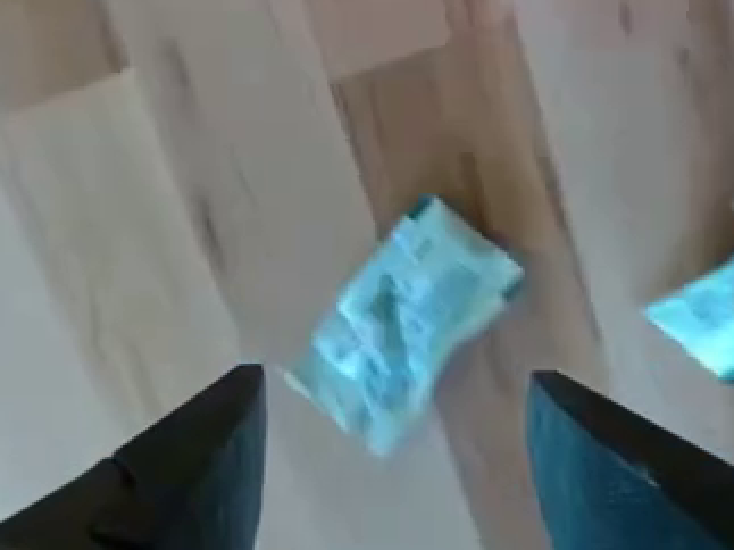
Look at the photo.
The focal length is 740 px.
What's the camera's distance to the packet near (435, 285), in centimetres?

That's 17.4 cm.

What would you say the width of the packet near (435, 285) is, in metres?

My estimate is 0.029 m.

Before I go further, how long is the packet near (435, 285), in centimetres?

It comes to about 6.0 cm.

